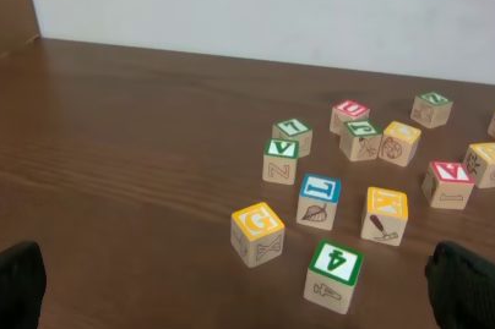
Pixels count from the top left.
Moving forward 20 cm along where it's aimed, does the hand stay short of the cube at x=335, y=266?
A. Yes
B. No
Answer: B
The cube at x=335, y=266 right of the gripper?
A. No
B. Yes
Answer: B
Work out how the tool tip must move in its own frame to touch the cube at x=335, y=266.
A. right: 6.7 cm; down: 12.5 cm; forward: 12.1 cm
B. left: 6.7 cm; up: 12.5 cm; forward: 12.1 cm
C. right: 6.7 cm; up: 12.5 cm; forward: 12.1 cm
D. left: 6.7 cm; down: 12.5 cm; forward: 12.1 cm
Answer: A
